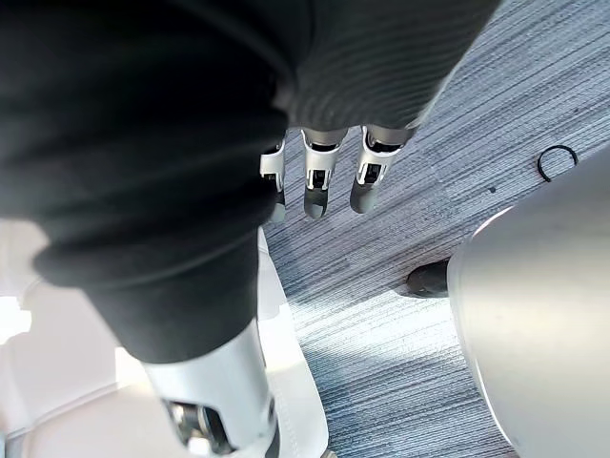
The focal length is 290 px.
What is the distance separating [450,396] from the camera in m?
0.53

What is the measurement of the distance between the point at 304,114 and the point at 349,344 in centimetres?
59.6

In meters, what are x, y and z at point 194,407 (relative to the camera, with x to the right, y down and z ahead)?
(-0.026, 0.042, 0.072)

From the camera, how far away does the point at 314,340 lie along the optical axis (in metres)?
0.64

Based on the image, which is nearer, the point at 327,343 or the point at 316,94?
the point at 316,94

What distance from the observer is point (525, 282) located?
4.69 inches

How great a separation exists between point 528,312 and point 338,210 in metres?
0.55

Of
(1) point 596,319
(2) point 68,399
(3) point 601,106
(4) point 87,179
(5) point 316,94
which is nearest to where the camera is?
(4) point 87,179

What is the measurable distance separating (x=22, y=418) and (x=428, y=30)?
0.58m

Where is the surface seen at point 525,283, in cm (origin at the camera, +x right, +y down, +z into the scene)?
(9.4, 1.8, 11.9)

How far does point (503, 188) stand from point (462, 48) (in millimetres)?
570

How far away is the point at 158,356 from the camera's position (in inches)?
2.53

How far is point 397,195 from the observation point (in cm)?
60.5

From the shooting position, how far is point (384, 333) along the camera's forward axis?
1.913 ft

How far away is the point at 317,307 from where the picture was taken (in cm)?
64.8

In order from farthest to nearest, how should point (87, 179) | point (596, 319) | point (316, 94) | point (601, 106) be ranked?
1. point (601, 106)
2. point (596, 319)
3. point (316, 94)
4. point (87, 179)

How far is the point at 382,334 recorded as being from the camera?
58.5 cm

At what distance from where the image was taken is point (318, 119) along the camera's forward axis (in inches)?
3.35

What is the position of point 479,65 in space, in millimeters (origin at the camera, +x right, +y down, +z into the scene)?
(360, -344, 569)

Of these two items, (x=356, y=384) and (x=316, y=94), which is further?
(x=356, y=384)

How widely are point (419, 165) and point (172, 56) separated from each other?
627 millimetres

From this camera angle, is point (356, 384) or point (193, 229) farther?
point (356, 384)

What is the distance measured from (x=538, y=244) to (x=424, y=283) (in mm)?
430
